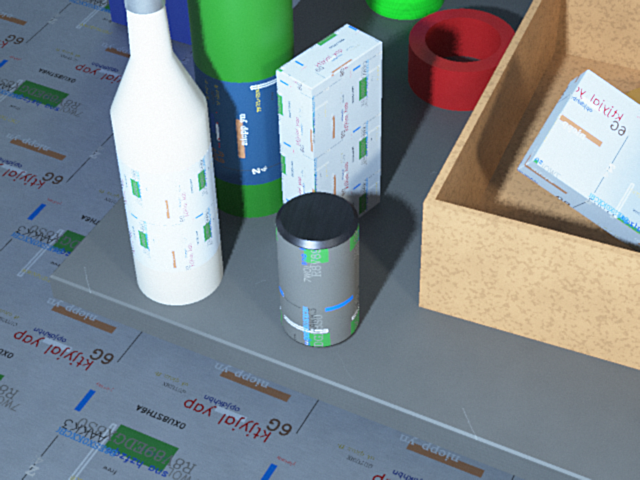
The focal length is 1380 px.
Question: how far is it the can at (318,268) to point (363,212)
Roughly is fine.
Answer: The distance is about 0.19 meters.

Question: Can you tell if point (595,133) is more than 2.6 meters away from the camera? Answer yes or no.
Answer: no

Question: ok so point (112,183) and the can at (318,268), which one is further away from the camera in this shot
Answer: The more distant is point (112,183).

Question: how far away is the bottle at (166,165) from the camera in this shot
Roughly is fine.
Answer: It's 1.08 meters away.

